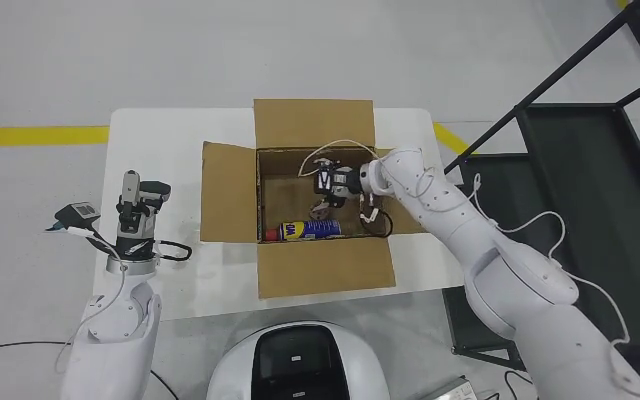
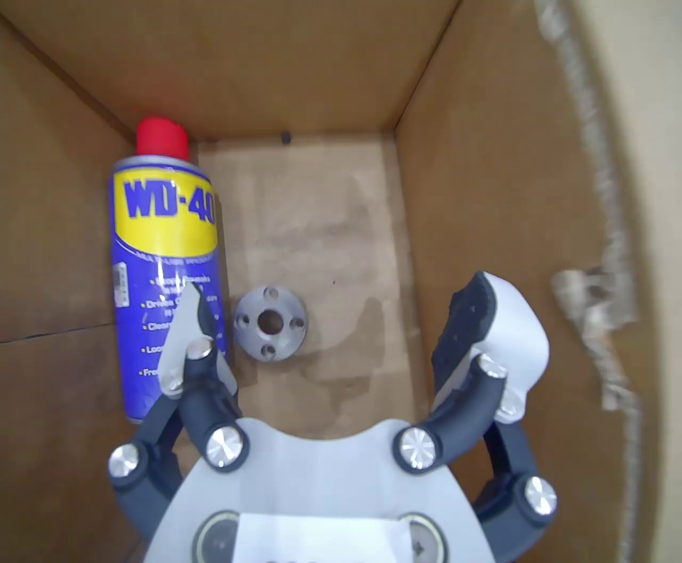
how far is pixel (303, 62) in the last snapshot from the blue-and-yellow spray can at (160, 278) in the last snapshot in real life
152 millimeters
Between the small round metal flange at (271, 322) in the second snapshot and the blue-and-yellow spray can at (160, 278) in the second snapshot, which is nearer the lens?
The blue-and-yellow spray can
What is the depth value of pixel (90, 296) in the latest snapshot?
142 millimeters
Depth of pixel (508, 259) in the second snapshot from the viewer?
111 millimeters
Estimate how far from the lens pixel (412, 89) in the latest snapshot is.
170 millimeters
